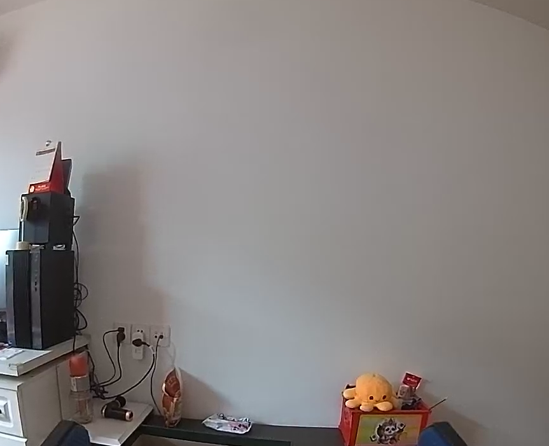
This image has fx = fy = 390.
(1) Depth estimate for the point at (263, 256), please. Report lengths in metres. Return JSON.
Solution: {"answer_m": 1.58}
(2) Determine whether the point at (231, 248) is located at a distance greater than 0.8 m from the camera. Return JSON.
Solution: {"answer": true}
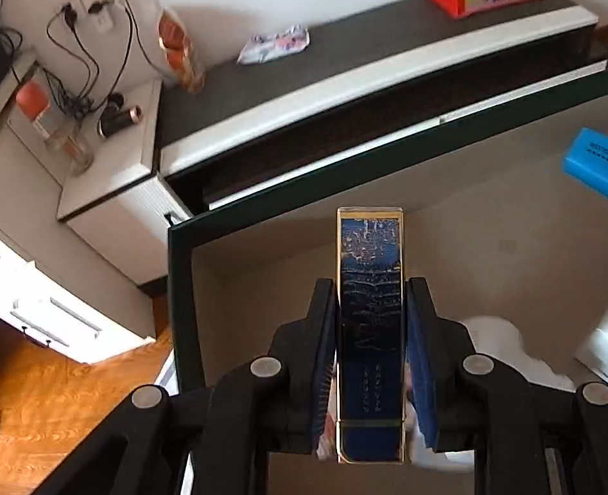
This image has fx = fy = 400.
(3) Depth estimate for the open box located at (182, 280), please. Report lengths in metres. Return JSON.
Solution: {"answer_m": 0.18}
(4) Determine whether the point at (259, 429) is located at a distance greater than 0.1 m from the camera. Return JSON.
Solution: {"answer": false}
